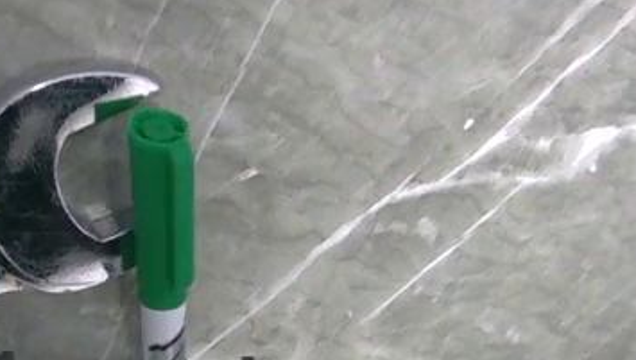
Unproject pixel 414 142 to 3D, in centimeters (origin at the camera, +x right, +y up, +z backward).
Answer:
(2.3, 0.9, -20.6)

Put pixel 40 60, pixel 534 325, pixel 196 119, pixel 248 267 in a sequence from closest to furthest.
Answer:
pixel 40 60 < pixel 196 119 < pixel 248 267 < pixel 534 325

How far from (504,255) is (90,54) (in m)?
0.139

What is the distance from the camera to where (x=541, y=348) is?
266 millimetres

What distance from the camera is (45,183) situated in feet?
0.486

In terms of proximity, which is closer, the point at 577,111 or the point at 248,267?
the point at 248,267

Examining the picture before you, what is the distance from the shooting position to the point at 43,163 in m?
0.147

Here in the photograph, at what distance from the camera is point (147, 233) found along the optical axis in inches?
6.22

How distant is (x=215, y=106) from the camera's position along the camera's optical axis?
0.173 m

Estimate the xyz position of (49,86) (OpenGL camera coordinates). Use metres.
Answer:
(-0.051, 0.018, -0.145)

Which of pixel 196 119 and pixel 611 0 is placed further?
pixel 611 0

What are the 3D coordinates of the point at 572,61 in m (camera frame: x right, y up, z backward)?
(0.064, 0.030, -0.224)

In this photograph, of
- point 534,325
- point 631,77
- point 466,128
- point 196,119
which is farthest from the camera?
point 534,325

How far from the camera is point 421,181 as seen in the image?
0.212 m

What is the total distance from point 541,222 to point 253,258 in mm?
94

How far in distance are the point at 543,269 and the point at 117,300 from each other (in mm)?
136

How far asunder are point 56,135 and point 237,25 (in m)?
0.046

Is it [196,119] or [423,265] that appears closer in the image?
[196,119]

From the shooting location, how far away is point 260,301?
19.8 cm

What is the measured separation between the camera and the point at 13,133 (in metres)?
0.142

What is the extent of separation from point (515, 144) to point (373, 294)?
0.180 feet

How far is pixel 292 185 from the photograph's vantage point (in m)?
0.191

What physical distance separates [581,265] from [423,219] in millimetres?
70
